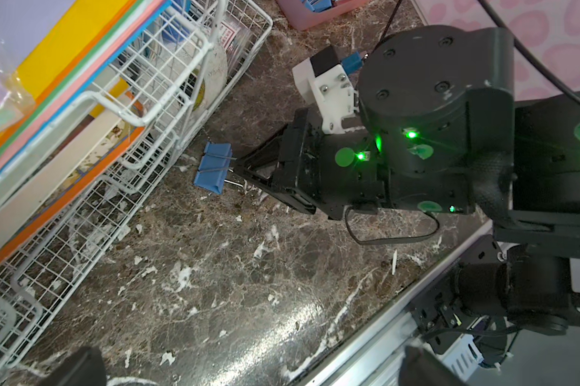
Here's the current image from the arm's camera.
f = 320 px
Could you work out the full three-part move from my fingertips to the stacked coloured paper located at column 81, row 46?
7.7 cm to the left, 7.4 cm up, 9.3 cm forward.

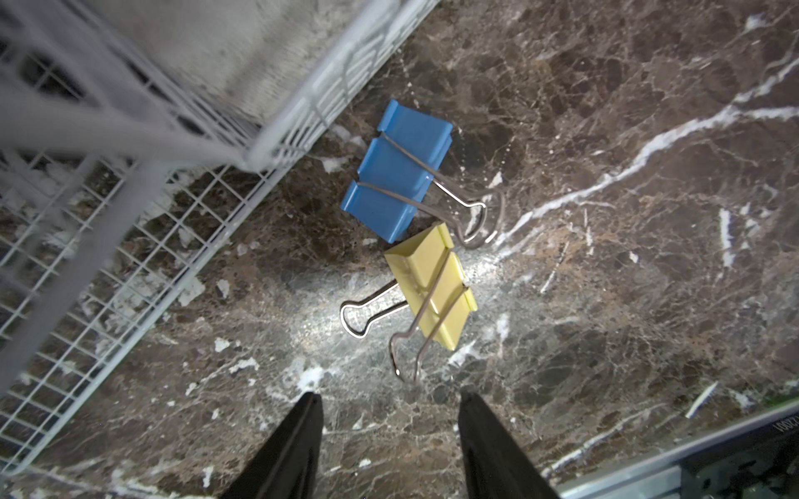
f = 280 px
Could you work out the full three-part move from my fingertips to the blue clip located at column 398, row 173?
0.3 cm to the right, 6.0 cm up, 6.1 cm forward.

